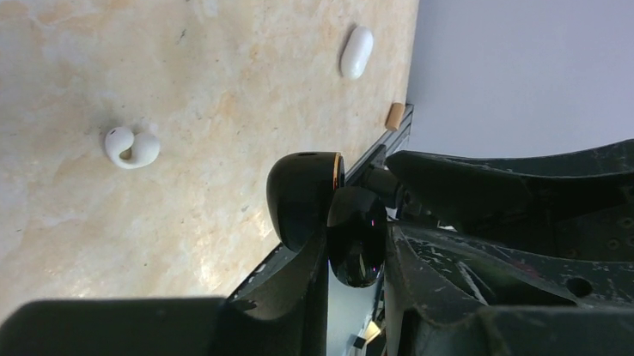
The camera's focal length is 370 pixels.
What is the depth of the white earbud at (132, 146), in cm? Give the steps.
Physical span: about 2.1 cm
Edge pixels: (132, 131), (132, 168)
Apparent span = 168 - 131 = 37 px
Depth = focal length * physical span / apparent span = 370 * 2.1 / 37 = 21.0 cm
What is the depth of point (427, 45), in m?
0.788
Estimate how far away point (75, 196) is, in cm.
18.6
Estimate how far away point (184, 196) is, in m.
0.258
